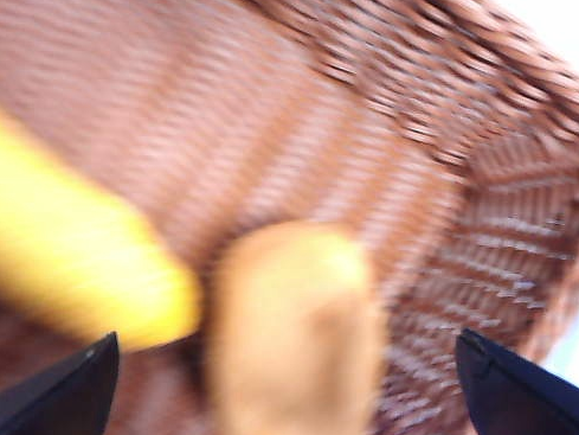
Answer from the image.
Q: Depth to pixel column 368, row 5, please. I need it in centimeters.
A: 22.2 cm.
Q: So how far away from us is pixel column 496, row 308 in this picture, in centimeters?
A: 23.0 cm.
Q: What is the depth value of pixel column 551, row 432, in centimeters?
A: 8.8 cm.
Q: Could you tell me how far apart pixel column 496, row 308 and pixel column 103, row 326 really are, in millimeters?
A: 161 mm.
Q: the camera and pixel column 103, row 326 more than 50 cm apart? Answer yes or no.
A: No.
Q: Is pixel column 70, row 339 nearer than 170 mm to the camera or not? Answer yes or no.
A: No.
